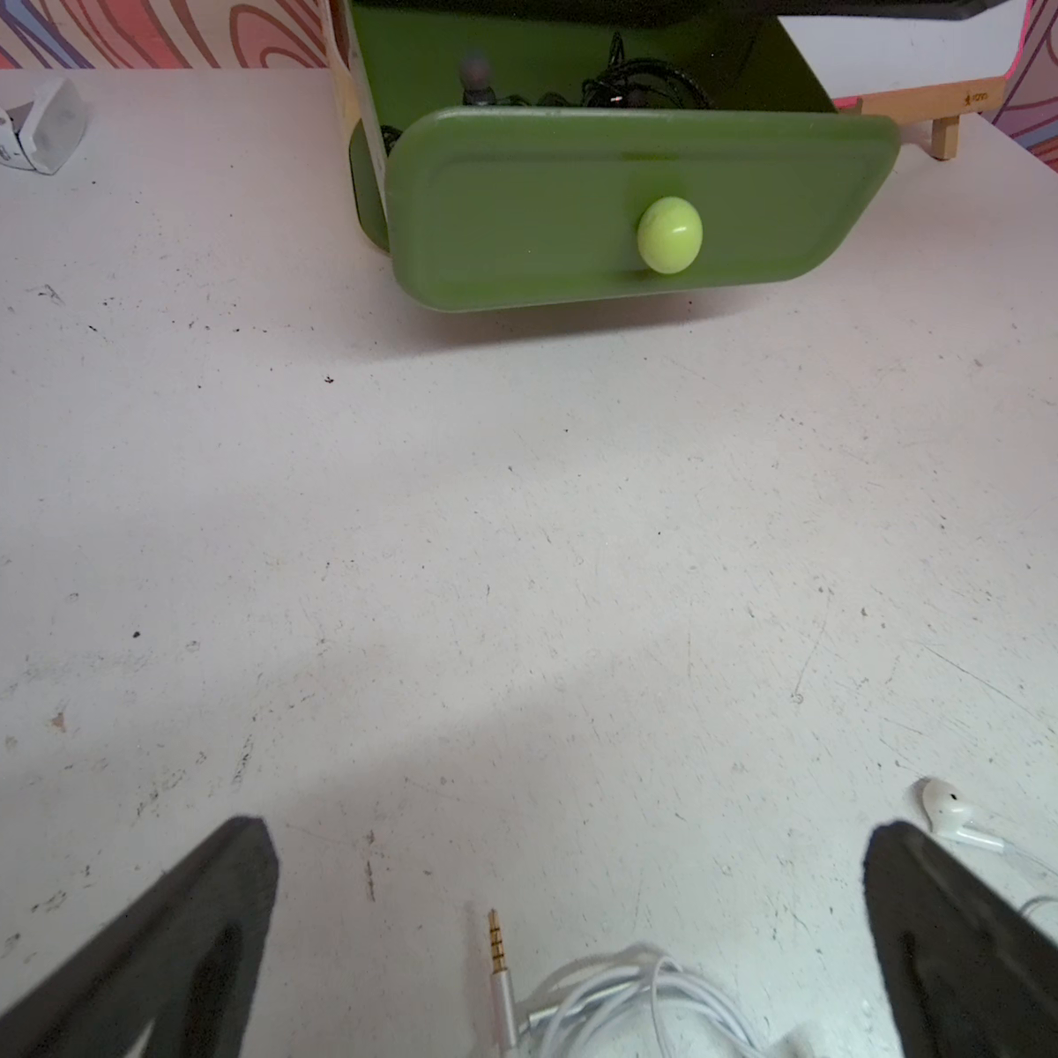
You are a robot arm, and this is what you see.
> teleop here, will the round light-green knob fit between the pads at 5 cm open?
yes
